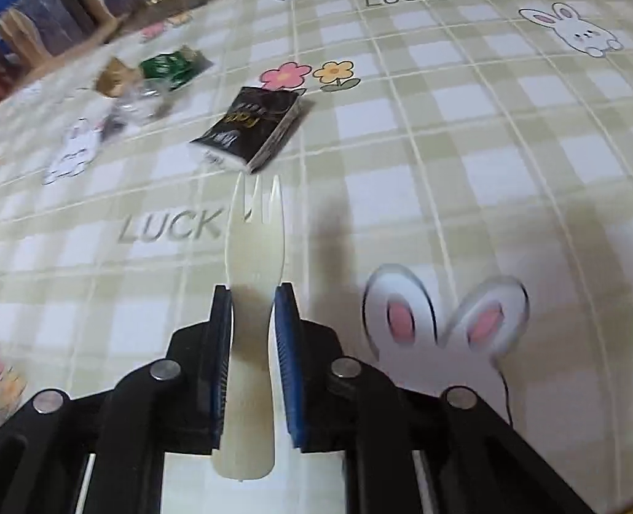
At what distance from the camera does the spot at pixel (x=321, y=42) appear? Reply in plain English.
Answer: The distance between the lens and the spot at pixel (x=321, y=42) is 288 millimetres.
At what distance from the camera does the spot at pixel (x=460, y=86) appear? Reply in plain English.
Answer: The distance between the lens and the spot at pixel (x=460, y=86) is 223 millimetres.
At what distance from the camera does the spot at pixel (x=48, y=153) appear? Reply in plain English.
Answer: The distance between the lens and the spot at pixel (x=48, y=153) is 308 millimetres.
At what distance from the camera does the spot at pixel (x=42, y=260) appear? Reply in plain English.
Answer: The distance between the lens and the spot at pixel (x=42, y=260) is 228 millimetres.
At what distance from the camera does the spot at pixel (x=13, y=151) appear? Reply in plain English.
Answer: The distance between the lens and the spot at pixel (x=13, y=151) is 343 millimetres.
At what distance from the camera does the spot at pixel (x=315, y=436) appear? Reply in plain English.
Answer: The distance between the lens and the spot at pixel (x=315, y=436) is 71 millimetres.
